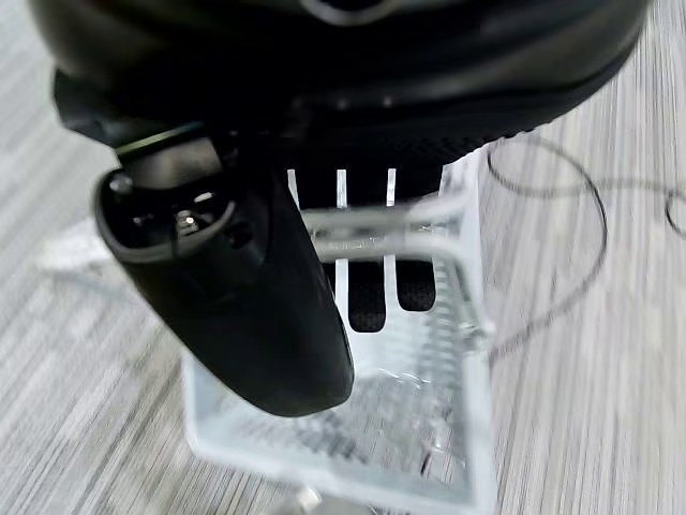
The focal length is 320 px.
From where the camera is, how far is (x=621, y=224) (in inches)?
30.35

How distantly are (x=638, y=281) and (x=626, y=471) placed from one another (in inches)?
15.50

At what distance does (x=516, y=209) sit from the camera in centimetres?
79.0

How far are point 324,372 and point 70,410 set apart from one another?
759 millimetres

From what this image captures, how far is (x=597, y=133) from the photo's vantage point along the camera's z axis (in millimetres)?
889

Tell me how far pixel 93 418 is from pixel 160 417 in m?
0.12

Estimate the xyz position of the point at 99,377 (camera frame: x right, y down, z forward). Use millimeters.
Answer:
(-468, 211, 623)

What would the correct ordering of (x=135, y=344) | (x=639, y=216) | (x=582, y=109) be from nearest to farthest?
(x=135, y=344), (x=639, y=216), (x=582, y=109)

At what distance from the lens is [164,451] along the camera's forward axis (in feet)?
1.86

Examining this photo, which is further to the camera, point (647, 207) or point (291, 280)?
point (647, 207)

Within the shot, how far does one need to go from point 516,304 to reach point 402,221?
0.69m

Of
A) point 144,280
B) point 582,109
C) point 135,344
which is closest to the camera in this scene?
point 144,280

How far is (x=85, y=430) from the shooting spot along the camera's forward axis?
581mm

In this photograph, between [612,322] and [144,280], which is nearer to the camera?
[144,280]

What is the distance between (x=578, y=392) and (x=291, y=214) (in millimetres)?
763

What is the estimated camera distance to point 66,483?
54.4cm

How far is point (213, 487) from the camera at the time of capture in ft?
1.78

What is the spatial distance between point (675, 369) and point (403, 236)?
0.86m

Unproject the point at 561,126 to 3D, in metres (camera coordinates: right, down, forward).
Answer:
(0.612, -0.395, 0.901)

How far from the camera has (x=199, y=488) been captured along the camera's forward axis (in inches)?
21.35

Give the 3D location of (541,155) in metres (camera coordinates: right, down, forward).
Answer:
(0.531, -0.299, 0.859)

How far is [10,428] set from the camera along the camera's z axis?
1.906ft

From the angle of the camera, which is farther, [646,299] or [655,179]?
[655,179]
